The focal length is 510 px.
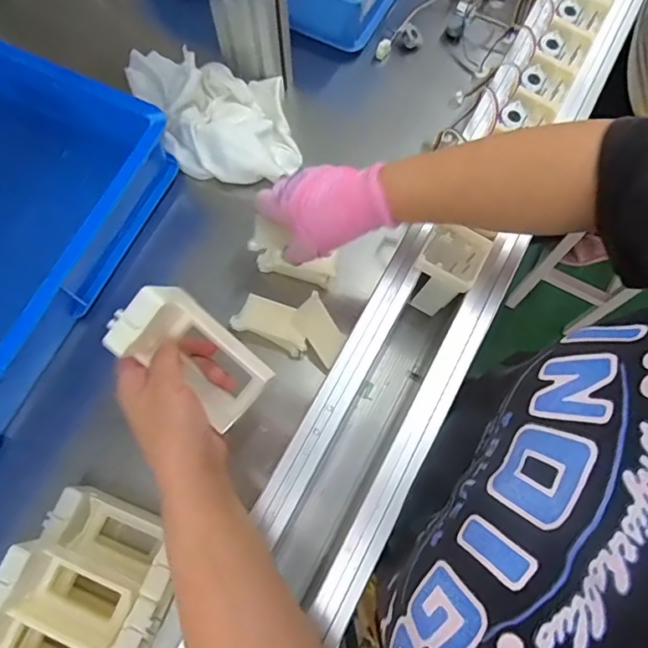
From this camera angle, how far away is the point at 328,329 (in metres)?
0.54

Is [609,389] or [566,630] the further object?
[609,389]

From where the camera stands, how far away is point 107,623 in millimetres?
434

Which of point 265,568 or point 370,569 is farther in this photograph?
point 370,569

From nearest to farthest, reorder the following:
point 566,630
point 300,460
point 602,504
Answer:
point 566,630 → point 602,504 → point 300,460

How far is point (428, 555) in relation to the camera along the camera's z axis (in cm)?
27.7

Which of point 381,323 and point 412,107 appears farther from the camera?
point 412,107

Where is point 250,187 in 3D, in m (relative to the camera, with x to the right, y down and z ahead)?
(-0.092, -0.173, 0.647)

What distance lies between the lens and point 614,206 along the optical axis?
33.8cm

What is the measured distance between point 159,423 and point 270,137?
17.03 inches

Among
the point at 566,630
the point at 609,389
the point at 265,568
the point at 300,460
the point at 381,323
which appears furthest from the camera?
the point at 381,323

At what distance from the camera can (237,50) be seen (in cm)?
63.7

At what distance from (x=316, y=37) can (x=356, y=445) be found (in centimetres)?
53.8

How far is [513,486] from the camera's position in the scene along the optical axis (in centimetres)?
26.0

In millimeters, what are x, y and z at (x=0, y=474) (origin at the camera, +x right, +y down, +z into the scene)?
(-331, 154, 524)

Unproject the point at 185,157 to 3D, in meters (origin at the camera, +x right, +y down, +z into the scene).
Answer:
(-0.172, -0.206, 0.636)

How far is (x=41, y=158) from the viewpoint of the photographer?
677mm

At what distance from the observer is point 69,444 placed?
57.0 cm

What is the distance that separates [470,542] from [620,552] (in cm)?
7.1

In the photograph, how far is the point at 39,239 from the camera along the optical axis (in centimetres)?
68.3

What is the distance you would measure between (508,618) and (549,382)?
0.12 meters

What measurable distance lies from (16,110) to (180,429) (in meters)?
0.57
